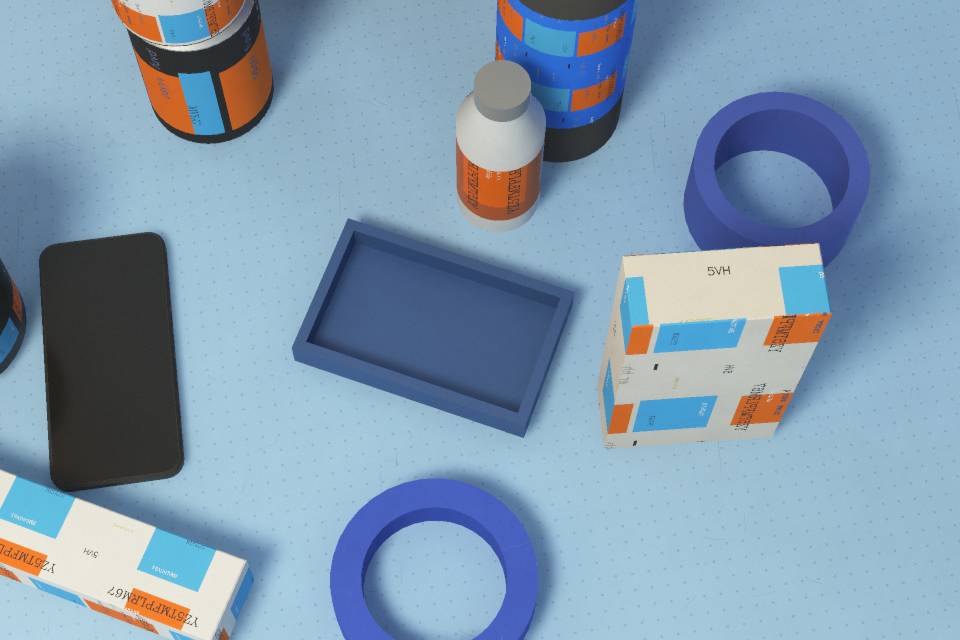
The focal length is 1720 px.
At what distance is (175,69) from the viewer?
0.94 m

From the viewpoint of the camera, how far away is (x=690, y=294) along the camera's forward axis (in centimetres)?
79.8

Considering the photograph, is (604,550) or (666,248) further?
(666,248)

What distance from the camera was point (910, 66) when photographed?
1.05 m

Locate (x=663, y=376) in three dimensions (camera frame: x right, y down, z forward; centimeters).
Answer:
(9.1, 2.8, 85.2)

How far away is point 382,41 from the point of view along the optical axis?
1051 mm

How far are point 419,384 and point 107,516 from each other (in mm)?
181

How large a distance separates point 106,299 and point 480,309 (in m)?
0.21

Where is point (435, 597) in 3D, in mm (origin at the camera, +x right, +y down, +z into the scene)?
(-24, 147, 913)

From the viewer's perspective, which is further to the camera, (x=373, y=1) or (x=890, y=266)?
(x=373, y=1)

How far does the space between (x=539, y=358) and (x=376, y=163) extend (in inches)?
6.43

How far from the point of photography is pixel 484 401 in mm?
954

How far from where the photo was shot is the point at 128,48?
1048mm

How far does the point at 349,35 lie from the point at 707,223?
0.26 meters

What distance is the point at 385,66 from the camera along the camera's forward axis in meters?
1.04

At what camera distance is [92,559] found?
880mm
